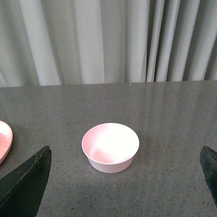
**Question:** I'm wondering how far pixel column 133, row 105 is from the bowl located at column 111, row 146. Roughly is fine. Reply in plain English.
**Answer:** ~20 cm

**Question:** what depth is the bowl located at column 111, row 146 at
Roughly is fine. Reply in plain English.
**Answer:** Roughly 44 cm from the viewpoint.

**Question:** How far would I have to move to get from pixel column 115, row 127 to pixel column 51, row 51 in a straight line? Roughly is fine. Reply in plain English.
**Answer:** I get 41 cm.

